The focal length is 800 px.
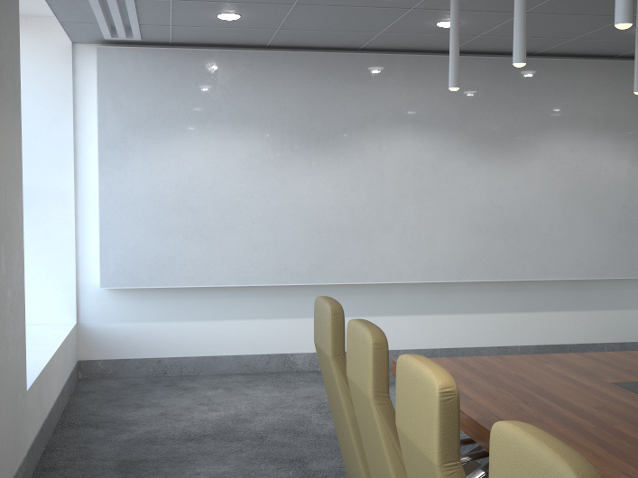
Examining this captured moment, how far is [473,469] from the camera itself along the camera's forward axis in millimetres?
4324

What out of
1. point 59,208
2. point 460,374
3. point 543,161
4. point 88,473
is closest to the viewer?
point 460,374

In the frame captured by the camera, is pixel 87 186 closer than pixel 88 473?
No

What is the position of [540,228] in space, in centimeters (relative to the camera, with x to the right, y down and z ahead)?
(248, -12, 902)

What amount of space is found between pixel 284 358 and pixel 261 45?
11.1 feet

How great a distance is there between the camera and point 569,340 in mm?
9378

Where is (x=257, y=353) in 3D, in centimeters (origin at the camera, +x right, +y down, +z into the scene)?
(-67, 124, 871)

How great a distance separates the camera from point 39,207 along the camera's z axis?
8.17 meters

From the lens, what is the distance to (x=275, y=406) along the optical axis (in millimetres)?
7326

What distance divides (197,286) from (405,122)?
2.84 metres

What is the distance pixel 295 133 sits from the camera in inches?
333

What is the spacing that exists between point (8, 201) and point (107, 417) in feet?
9.05

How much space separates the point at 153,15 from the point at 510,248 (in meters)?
4.58

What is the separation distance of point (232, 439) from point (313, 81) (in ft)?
12.9

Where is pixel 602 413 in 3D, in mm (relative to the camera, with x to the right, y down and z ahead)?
(1344, 829, 3836)

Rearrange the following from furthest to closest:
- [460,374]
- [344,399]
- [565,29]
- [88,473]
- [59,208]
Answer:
[59,208]
[565,29]
[88,473]
[460,374]
[344,399]

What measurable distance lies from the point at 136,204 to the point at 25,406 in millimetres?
3211

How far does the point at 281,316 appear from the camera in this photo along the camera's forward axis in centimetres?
874

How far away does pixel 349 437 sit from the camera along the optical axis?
3.94m

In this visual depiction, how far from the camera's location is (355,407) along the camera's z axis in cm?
352

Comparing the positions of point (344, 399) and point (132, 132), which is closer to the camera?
point (344, 399)

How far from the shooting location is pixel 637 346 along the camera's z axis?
375 inches

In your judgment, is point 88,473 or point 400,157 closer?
point 88,473
